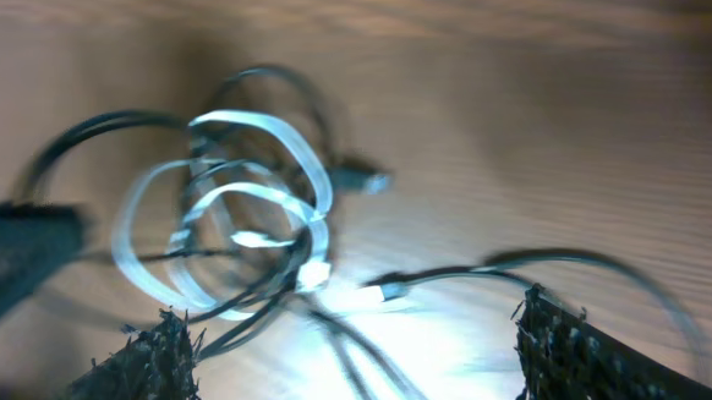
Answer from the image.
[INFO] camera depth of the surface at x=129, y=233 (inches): 13.3
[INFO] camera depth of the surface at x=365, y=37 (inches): 11.1
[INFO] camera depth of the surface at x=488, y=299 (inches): 9.9
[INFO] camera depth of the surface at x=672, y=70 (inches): 8.9
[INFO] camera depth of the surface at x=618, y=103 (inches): 9.2
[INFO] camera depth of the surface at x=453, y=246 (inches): 10.2
